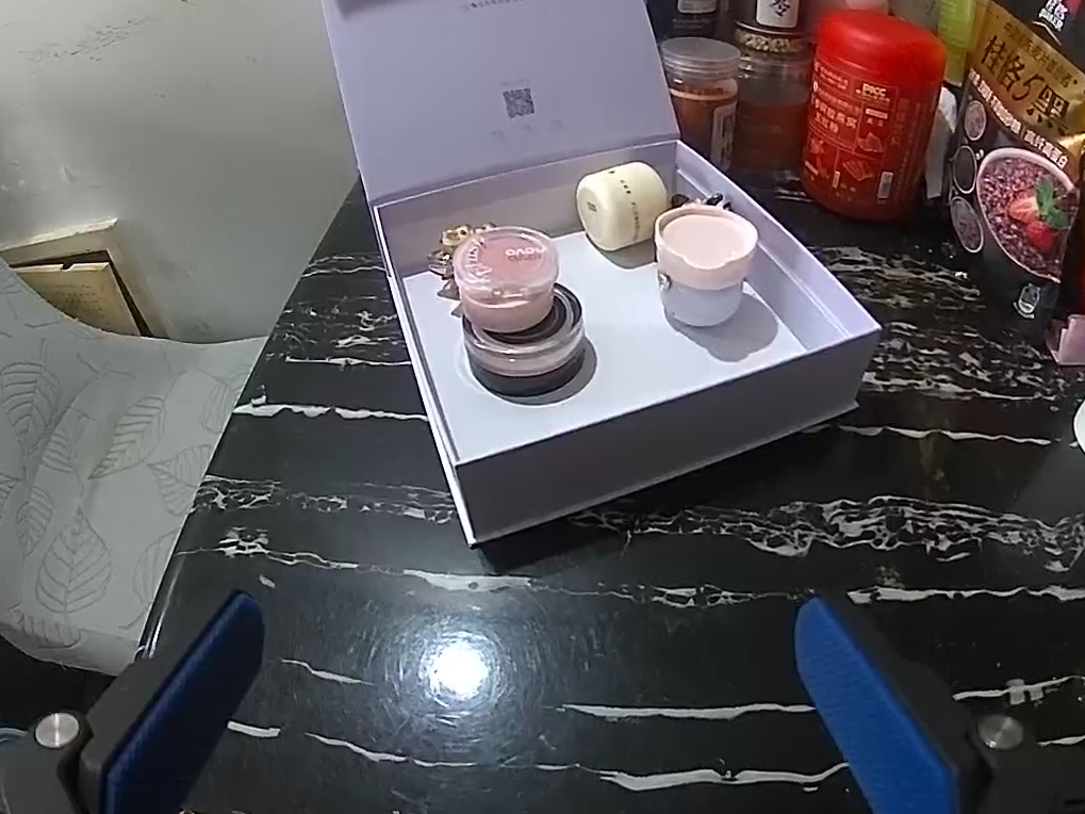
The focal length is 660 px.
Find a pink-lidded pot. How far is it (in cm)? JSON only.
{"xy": [703, 269], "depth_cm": 33.6}
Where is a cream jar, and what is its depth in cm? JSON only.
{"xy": [618, 207], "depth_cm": 40.0}
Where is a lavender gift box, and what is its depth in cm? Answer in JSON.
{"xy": [660, 418], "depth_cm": 28.0}
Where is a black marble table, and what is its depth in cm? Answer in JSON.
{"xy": [554, 780], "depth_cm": 22.4}
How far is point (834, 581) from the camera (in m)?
0.270
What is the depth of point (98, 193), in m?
0.721
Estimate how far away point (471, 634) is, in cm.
26.9
